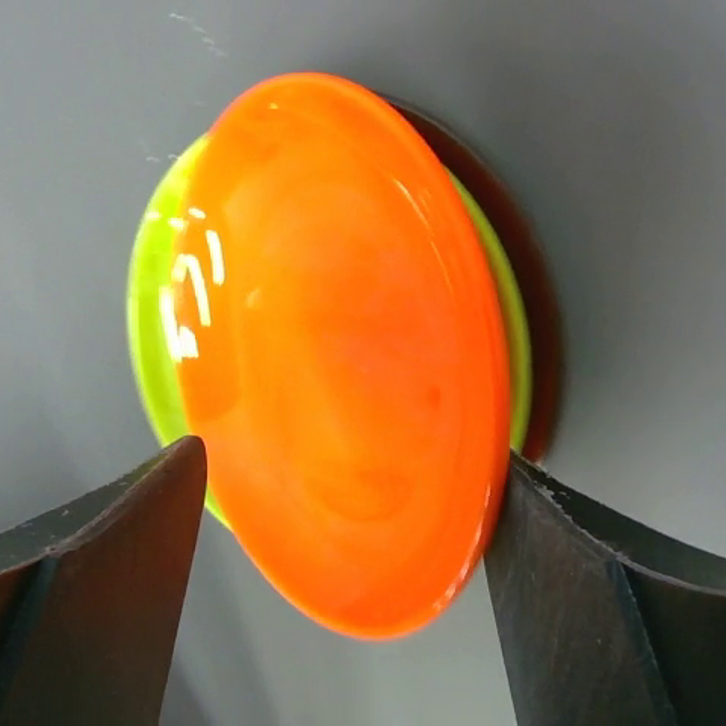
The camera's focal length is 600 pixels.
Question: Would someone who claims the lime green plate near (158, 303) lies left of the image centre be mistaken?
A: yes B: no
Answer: B

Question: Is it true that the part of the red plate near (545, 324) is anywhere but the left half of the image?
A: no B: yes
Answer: B

